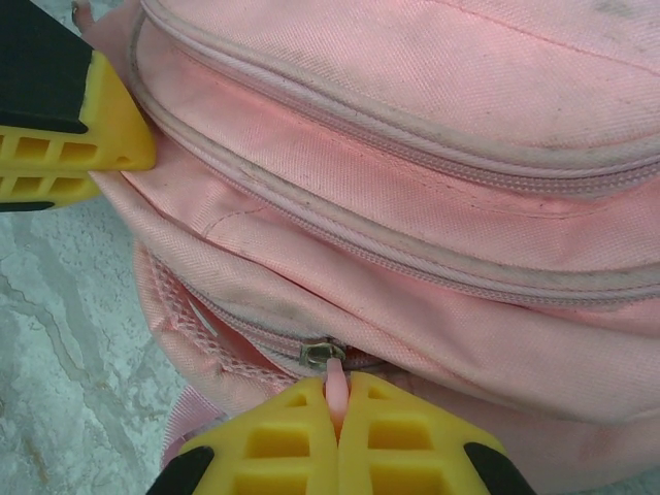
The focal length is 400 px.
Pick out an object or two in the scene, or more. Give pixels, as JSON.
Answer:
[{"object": "metal slider", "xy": [323, 354]}]

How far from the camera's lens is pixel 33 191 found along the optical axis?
136 mm

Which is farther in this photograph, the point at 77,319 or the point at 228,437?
the point at 77,319

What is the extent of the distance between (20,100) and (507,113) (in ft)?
0.42

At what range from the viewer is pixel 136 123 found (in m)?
0.14

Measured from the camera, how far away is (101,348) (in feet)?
0.69

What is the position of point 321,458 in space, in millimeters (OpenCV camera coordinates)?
(-2, 32, 60)

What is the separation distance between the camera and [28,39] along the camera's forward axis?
0.386 ft

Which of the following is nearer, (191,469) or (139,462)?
(191,469)

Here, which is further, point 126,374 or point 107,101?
point 126,374

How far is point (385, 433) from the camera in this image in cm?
7.2

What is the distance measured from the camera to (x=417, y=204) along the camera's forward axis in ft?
0.37

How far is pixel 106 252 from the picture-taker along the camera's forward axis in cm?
23.8

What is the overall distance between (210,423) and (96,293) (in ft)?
0.35

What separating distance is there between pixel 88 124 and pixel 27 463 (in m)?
0.17

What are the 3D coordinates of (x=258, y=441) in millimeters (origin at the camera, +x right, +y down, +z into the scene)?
(-13, 34, 70)

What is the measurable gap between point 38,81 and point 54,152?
2.0 centimetres

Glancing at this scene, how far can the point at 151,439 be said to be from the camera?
0.18 m
